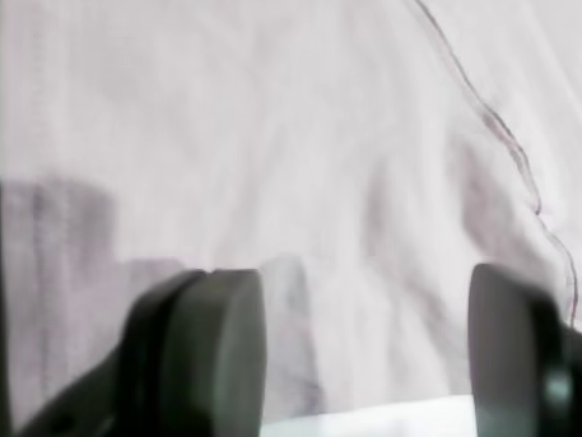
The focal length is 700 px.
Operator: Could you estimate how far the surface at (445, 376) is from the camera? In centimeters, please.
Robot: about 20.7 cm
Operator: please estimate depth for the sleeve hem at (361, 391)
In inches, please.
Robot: about 7.6 in
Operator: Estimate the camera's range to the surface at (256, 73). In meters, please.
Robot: about 0.184 m
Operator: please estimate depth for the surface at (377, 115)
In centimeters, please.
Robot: about 20.0 cm
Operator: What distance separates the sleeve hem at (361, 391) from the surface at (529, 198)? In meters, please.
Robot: about 0.084 m
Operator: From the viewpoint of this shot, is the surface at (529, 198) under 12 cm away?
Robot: no
